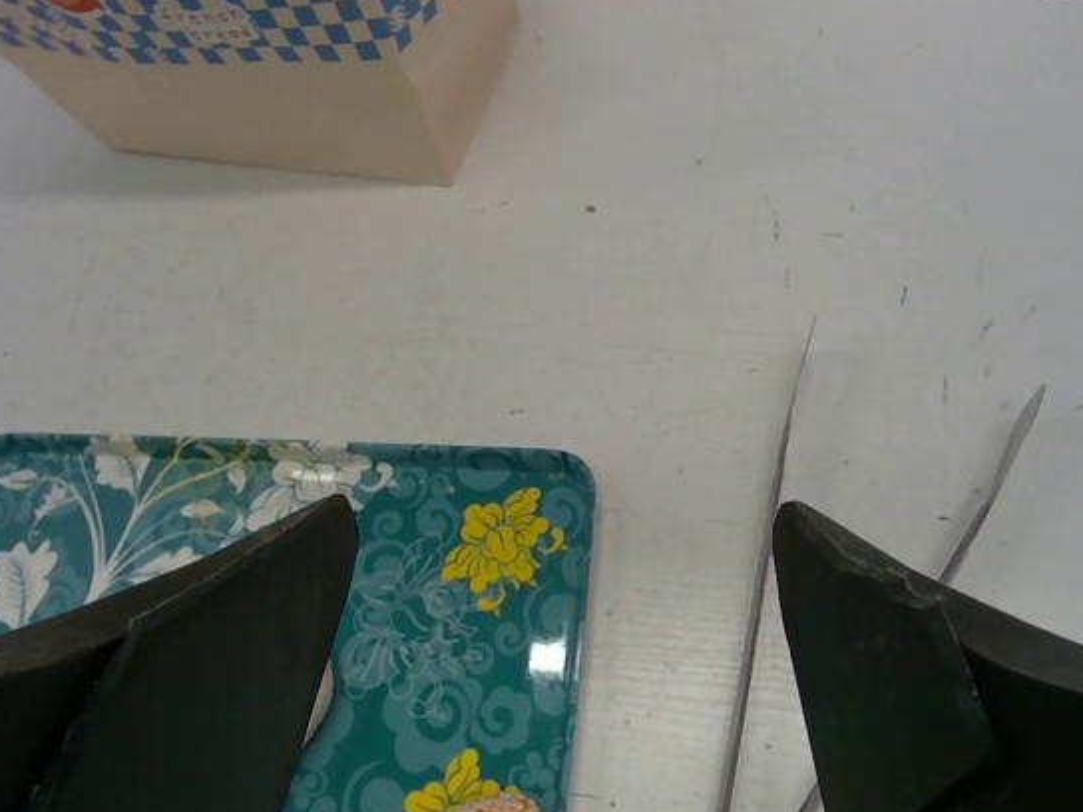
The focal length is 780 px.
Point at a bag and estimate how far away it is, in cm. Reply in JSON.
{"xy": [335, 58], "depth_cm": 42.1}
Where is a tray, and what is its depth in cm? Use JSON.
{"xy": [458, 639], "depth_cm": 37.7}
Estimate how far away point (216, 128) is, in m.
0.500
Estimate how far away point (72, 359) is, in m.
0.494
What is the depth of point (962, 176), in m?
0.449
